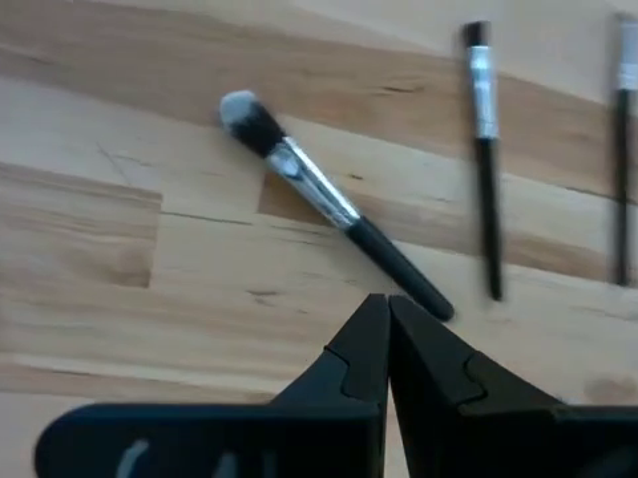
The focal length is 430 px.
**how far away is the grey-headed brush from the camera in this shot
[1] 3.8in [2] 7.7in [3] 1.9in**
[2] 7.7in

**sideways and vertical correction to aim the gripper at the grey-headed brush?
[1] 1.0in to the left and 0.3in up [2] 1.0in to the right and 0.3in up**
[1] 1.0in to the left and 0.3in up

